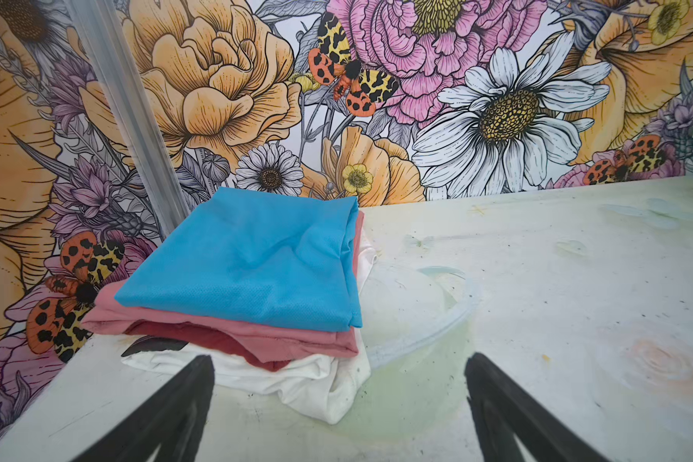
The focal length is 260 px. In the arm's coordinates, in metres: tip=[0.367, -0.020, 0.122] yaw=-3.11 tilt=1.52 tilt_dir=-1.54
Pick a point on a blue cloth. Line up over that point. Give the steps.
Blue cloth: at (253, 261)
Where the gripper would land: below the picture
Offset right in the picture ≈ -0.082 m
Offset up in the picture ≈ 0.129 m
Picture right, in the arm's axes = (cos(yaw), sin(yaw)) = (cos(-3.11), sin(-3.11)) = (-1.000, -0.032)
Picture up, in the arm's axes = (-sin(yaw), cos(yaw)) = (0.032, -1.000)
Move = offset right × picture right + offset up × picture up = -0.082 × (-1.000, -0.032) + 0.129 × (0.032, -1.000) = (0.086, -0.126) m
Target = tip + move = (0.367, -0.020) + (0.086, -0.126) = (0.453, -0.146) m
Distance to move = √(0.086² + (-0.126)²) = 0.153 m
Lined up to begin with (within 0.02 m)? 0.153 ≥ 0.02, so no
